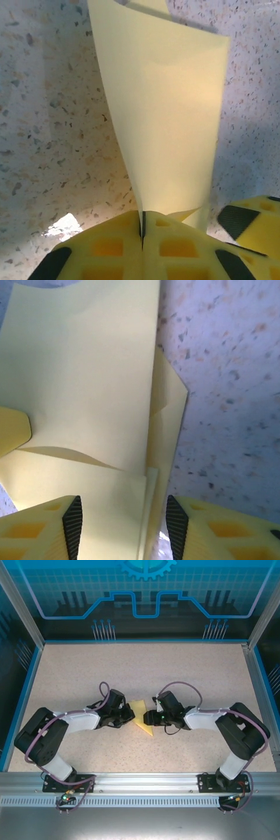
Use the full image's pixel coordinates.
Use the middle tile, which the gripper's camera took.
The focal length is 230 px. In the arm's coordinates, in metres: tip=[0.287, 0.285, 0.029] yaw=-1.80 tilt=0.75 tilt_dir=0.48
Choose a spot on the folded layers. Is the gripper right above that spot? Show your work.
Folded layers: pixel (85, 385)
Going straight down, the gripper lands at: (141, 498)
Gap right in the image ≈ -0.027 m
Gap up in the image ≈ 0.056 m
Image right, in the arm's axes = (cos(yaw), sin(yaw)) = (cos(-1.80), sin(-1.80)) = (-0.227, -0.974)
Image up, in the arm's axes = (-sin(yaw), cos(yaw)) = (0.974, -0.227)
Move = gap right * image right + gap up * image up = -0.027 * (-0.227, -0.974) + 0.056 * (0.974, -0.227) = (0.061, 0.014) m
Goal = tip + move = (0.287, 0.285) + (0.061, 0.014) = (0.348, 0.299) m
Length of the move = sqrt(0.061^2 + 0.014^2) = 0.063 m
Lined up (within 0.02 m)? 0.063 >= 0.02, so no
